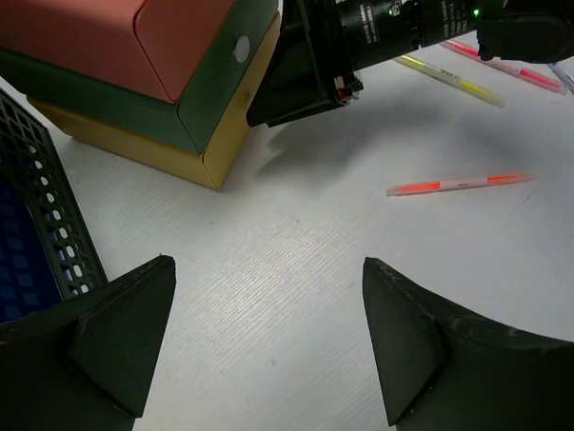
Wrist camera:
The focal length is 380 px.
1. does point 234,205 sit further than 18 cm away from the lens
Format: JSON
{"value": true}
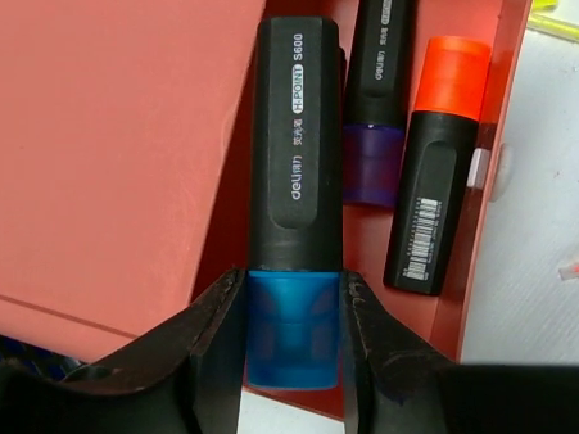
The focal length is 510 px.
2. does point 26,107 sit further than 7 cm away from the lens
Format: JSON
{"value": true}
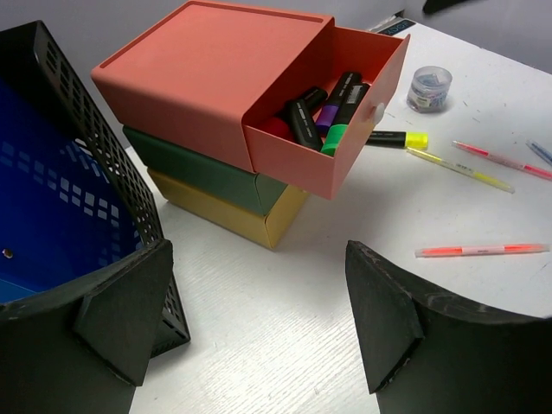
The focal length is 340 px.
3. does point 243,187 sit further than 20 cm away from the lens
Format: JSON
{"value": true}
